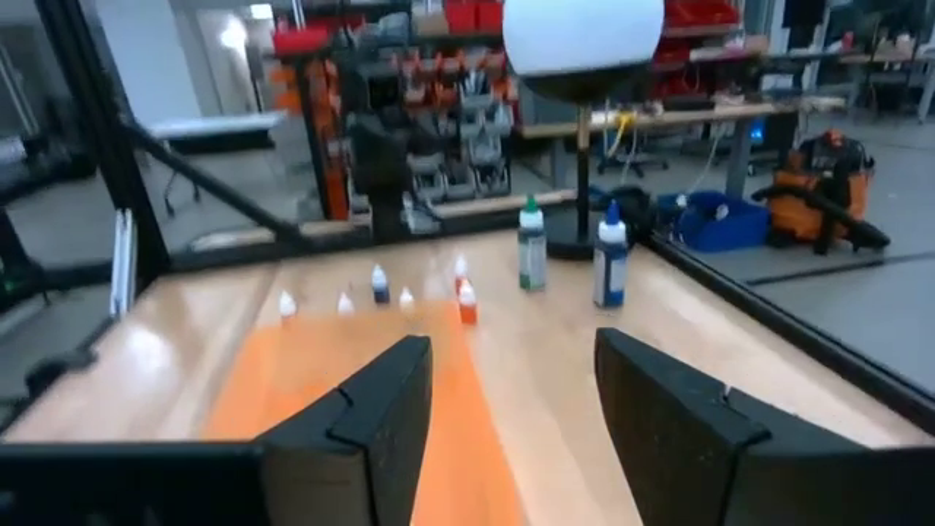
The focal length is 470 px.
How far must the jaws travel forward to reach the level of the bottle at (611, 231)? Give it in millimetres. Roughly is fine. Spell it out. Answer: three hundred ninety-two millimetres
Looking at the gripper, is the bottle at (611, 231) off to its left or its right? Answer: right
